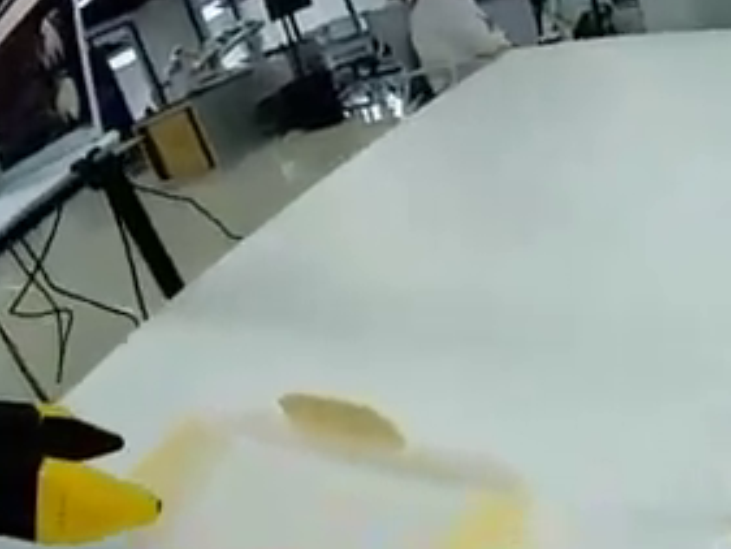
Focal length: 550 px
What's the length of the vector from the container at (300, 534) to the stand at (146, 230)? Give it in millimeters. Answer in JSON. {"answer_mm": 593}
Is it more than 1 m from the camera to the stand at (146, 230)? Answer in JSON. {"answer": false}
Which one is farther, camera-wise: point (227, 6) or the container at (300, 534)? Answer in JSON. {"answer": "point (227, 6)"}
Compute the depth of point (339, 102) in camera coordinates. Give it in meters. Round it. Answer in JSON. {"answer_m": 4.10}
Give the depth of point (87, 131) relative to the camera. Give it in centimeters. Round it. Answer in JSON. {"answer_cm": 48}
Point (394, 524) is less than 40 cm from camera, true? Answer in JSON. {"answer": true}
